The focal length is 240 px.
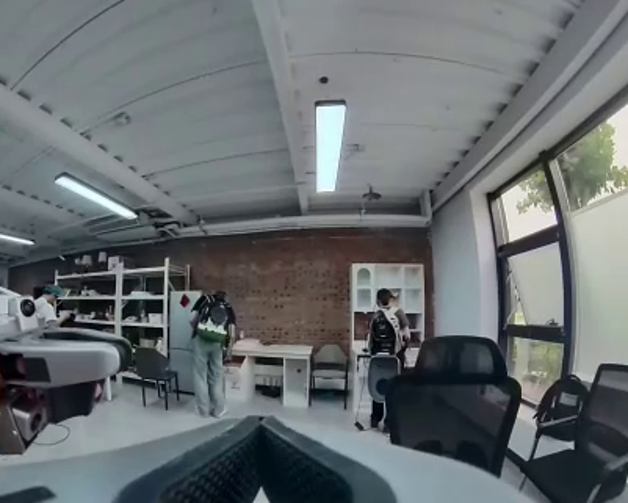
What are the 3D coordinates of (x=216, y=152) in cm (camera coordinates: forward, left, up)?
(251.2, 104.4, 115.8)

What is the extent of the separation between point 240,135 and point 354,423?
3391 mm

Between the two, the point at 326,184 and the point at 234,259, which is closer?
the point at 326,184

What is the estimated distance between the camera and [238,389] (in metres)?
2.84

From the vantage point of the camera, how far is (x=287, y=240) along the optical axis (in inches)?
155.34

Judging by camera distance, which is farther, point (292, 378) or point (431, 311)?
point (431, 311)

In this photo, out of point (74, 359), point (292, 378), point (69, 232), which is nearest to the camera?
point (74, 359)

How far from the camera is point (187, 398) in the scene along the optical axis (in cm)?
258.4

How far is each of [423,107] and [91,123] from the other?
119.91 inches

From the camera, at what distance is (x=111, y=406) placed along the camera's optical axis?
1.88 m

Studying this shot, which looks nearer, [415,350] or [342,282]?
[415,350]

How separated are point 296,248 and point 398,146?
209.6cm

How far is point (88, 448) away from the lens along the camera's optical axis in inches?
39.50

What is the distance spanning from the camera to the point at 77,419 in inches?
53.29

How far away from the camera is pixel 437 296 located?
3525mm

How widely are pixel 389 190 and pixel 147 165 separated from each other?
329.7 cm

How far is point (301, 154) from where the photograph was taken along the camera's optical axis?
2393 mm

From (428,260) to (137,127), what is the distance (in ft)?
13.91

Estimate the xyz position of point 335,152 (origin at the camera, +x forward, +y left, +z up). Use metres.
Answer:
(2.056, -0.203, 0.843)

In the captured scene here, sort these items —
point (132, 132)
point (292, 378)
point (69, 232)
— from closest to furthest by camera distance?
point (132, 132) < point (292, 378) < point (69, 232)

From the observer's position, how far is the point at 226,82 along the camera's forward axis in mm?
1645

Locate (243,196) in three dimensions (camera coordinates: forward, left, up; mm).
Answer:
(3606, 1064, 880)

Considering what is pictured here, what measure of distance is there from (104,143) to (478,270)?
436.4cm
